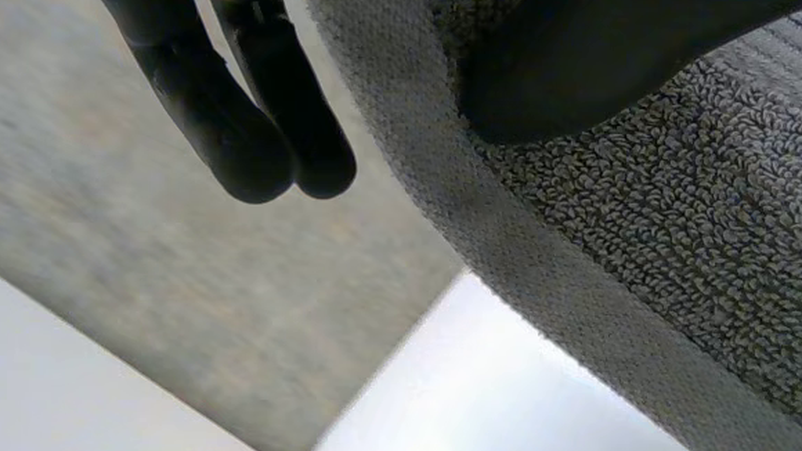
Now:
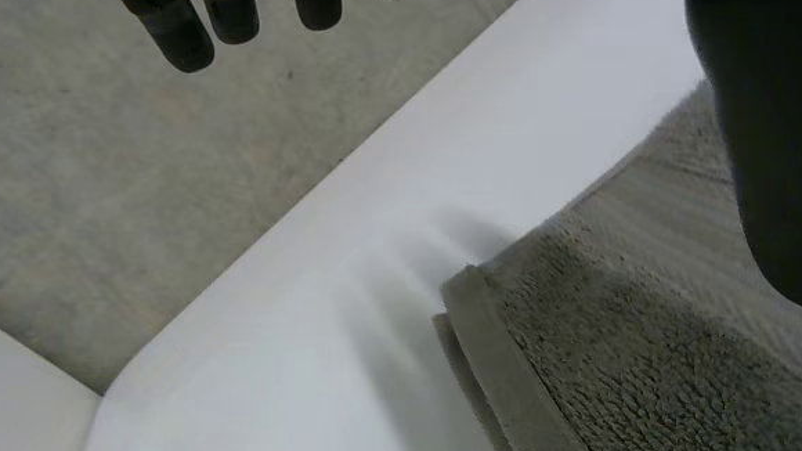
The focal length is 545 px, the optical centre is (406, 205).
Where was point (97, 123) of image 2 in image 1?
[283, 250]
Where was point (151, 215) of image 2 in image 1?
[326, 319]
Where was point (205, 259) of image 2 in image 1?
[370, 351]
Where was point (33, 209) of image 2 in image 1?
[238, 325]
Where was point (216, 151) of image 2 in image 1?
[374, 260]
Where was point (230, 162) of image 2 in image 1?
[385, 268]
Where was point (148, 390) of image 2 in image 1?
out of view
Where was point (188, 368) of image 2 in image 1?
[386, 449]
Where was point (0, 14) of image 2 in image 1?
[212, 177]
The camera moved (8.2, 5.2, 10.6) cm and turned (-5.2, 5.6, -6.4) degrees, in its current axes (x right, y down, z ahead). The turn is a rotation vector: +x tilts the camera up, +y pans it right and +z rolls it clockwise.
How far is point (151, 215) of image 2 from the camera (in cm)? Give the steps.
Match in image 1: (326, 319)
Lens distortion: small
With the camera's turn undone = (326, 319) rotated by (5.2, -5.6, 6.4) degrees = (263, 257)
Shift in x = 263 - 151 = 112 px
Pixels from centre = 263 - 406 = -143 px
Depth = (focal length * move right - pixels from centre * move ahead) / shift = (545 * 8.2 - (-143) * 10.6) / 112 = (4469 - (-1515.8)) / 112 = 5984.8 / 112 = 53.4 cm
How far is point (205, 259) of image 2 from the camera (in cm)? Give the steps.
Match in image 1: (370, 351)
Lens distortion: small
With the camera's turn undone = (370, 351) rotated by (5.2, -5.6, 6.4) degrees = (304, 293)
Shift in x = 304 - 205 = 99 px
Pixels from centre = 304 - 406 = -102 px
Depth = (focal length * move right - pixels from centre * move ahead) / shift = (545 * 8.2 - (-102) * 10.6) / 99 = (4469 - (-1081.2)) / 99 = 5550.2 / 99 = 56.1 cm
